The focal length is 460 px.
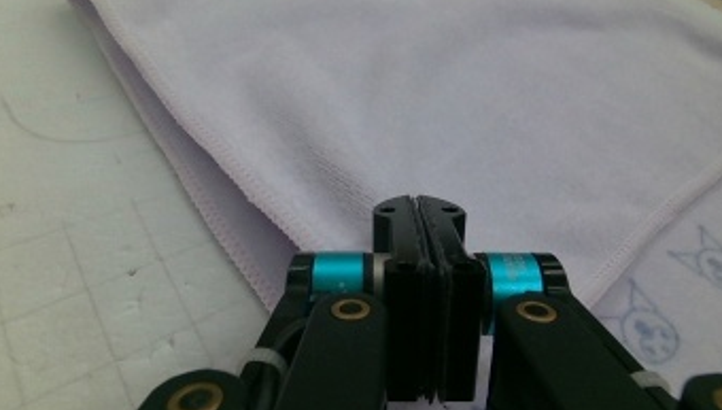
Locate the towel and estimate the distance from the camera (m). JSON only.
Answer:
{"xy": [451, 88], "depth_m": 0.219}

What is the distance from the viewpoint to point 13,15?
8.00 inches

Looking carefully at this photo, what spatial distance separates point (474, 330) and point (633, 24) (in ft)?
1.042

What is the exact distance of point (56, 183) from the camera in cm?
14.9

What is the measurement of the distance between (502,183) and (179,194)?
0.397 feet

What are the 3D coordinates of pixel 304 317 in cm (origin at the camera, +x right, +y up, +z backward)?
(-1.0, -2.0, -8.0)

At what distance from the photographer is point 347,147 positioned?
0.564 feet

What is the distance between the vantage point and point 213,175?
0.531 ft

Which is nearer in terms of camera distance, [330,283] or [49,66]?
[330,283]

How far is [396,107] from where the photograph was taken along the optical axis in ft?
0.655

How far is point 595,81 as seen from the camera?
0.252 m

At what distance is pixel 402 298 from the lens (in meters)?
0.081

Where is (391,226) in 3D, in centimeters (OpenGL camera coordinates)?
(0.6, -0.4, -9.7)

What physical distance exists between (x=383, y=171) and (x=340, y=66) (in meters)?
0.065

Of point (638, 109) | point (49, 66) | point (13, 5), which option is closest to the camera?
point (49, 66)

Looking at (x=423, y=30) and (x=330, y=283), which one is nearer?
(x=330, y=283)

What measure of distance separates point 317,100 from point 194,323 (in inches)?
3.91

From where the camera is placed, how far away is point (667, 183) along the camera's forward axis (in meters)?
0.204
